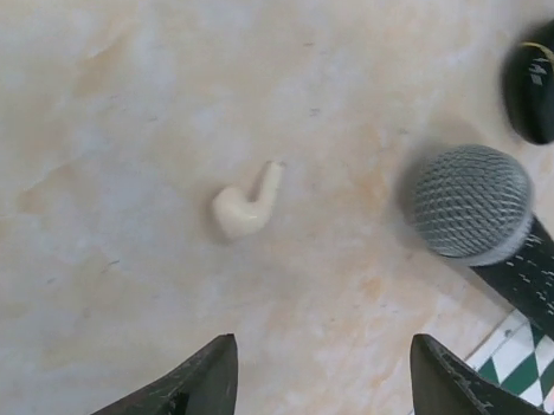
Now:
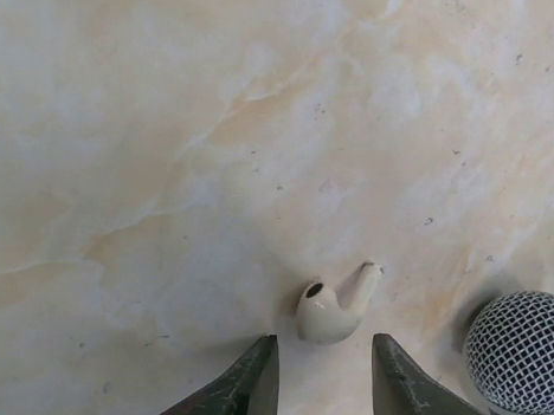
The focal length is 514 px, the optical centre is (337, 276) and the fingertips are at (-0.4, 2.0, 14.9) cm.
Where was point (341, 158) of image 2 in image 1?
[196, 80]
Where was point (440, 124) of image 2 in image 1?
[278, 25]
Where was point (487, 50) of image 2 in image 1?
out of view
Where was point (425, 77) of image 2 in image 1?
out of view
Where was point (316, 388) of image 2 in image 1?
[278, 285]
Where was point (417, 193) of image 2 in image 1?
[288, 91]
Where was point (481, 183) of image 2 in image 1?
[352, 65]
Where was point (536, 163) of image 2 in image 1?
[405, 30]
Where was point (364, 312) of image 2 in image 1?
[274, 200]
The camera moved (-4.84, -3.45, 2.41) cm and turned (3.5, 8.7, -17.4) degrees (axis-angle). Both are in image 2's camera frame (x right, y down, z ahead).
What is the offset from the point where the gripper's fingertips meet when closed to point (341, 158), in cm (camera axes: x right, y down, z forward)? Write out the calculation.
Match in image 1: (196, 80)
Lens distortion: small
With the camera's turn undone = (196, 80) rotated by (-3.5, -8.7, 17.4) degrees = (177, 61)
Disparity in x = 177 - 341 = -164 px
Pixels from centre = 177 - 337 = -160 px
Depth = (focal length * move right - pixels from centre * move ahead) / disparity = (514 * (-4.84) - (-160) * 2.41) / (-164) = (-2487.76 - (-385.6)) / (-164) = -2102.16 / (-164) = 12.8 cm
Right of the camera = (x - centre x) * depth / focal length = (341 - 337) * 12.8 / 514 = 0.1 cm
Down from the camera = (y - centre y) * depth / focal length = (158 - 276) * 12.8 / 514 = -2.9 cm
Offset = (right, down, depth) - fingertips = (0.1, -2.9, 12.8) - (-0.4, 2.0, 14.9) = (0.5, -4.9, -2.1) cm
Is that point where the fingertips would close? no
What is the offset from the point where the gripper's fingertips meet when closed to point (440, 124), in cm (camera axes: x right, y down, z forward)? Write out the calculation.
Match in image 1: (278, 25)
Lens distortion: small
With the camera's turn undone = (278, 25) rotated by (-3.5, -8.7, 17.4) degrees = (274, 41)
Disparity in x = 274 - 440 = -166 px
Pixels from centre = 274 - 337 = -63 px
Depth = (focal length * move right - pixels from centre * move ahead) / disparity = (514 * (-4.84) - (-63) * 2.41) / (-166) = (-2487.76 - (-151.83)) / (-166) = -2335.93 / (-166) = 14.1 cm
Right of the camera = (x - centre x) * depth / focal length = (440 - 337) * 14.1 / 514 = 2.8 cm
Down from the camera = (y - centre y) * depth / focal length = (124 - 276) * 14.1 / 514 = -4.2 cm
Offset = (right, down, depth) - fingertips = (2.8, -4.2, 14.1) - (-0.4, 2.0, 14.9) = (3.2, -6.2, -0.8) cm
Is that point where the fingertips would close? no
